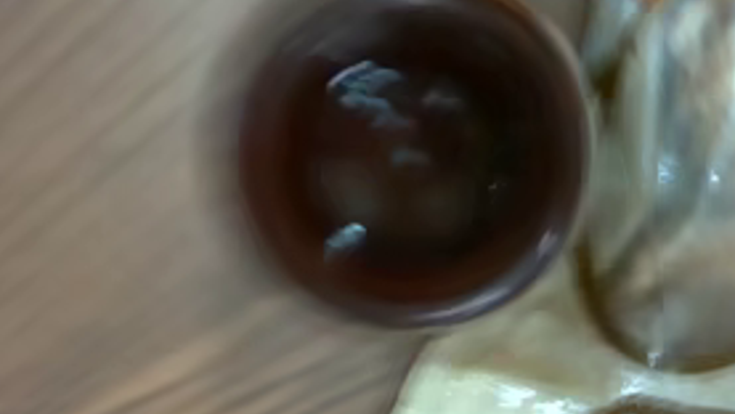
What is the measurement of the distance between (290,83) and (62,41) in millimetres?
110

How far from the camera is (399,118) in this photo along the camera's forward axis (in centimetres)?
14.2

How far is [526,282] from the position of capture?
0.475 feet

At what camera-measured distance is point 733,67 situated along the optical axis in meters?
0.185

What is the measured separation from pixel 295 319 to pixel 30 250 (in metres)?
0.075

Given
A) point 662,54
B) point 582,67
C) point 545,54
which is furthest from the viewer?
point 582,67

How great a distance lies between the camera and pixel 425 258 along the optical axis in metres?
0.146

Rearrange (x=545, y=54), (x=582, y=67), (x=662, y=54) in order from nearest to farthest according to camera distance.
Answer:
(x=545, y=54)
(x=662, y=54)
(x=582, y=67)

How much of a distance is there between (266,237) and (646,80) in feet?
0.323

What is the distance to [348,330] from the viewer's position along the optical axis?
0.782ft

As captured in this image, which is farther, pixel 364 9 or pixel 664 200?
pixel 664 200

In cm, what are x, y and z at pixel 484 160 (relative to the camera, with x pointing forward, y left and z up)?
(14.2, -2.0, 0.8)

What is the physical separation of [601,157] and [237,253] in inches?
3.89

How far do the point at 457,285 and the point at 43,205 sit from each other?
0.454 feet

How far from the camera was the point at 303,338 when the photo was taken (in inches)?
9.45

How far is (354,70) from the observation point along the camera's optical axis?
0.460 feet

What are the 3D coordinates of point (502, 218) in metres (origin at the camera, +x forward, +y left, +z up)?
(0.142, -0.022, -0.002)

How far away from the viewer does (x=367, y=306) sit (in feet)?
0.478

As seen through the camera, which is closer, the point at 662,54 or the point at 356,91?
the point at 356,91

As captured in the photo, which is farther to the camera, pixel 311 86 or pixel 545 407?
pixel 545 407

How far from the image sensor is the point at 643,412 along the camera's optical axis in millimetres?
211

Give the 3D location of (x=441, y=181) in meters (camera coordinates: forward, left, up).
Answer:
(0.144, -0.013, 0.004)
